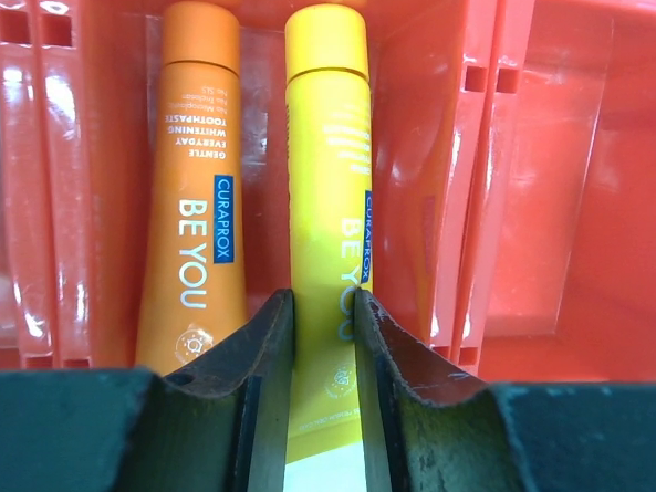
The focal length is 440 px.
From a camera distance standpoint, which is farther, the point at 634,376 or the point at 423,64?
the point at 634,376

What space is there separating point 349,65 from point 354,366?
9.9 cm

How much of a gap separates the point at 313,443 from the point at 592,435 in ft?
0.409

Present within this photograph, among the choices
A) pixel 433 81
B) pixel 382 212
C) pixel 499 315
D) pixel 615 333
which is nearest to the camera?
pixel 433 81

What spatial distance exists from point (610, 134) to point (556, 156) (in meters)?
0.025

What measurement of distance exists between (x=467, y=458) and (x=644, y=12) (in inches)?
6.57

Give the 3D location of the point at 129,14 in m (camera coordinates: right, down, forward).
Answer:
(-0.066, -0.077, 0.143)

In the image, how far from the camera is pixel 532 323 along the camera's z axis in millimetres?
244

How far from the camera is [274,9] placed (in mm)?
158

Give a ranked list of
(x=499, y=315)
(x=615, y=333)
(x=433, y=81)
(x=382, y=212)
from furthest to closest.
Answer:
1. (x=499, y=315)
2. (x=615, y=333)
3. (x=382, y=212)
4. (x=433, y=81)

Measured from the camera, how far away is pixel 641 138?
0.644 ft

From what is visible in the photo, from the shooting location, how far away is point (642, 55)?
0.179 metres

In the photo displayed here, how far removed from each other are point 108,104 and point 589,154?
0.224 m

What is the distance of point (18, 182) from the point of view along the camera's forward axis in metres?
0.108

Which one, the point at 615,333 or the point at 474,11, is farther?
the point at 615,333

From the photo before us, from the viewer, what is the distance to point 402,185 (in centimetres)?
16.1

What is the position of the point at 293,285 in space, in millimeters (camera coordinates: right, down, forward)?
(-11, 13, 142)

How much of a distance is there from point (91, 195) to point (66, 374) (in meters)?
0.093

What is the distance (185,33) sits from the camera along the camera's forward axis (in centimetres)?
14.9

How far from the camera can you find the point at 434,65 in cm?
13.7

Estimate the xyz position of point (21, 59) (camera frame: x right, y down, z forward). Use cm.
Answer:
(-7.3, -4.5, 10.3)

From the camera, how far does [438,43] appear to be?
5.30 inches

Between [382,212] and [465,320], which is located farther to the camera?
[382,212]
